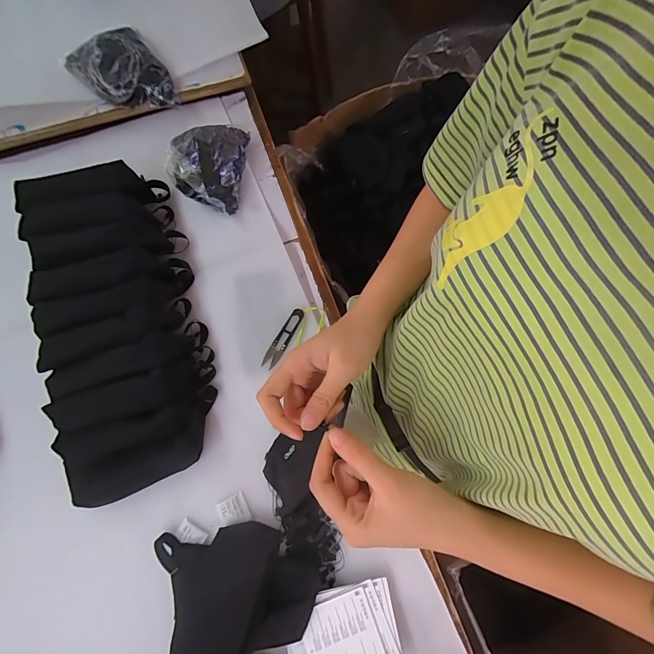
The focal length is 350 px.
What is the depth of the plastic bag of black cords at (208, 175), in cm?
57.7
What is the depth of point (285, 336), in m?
0.526
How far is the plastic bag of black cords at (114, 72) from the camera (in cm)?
58.3
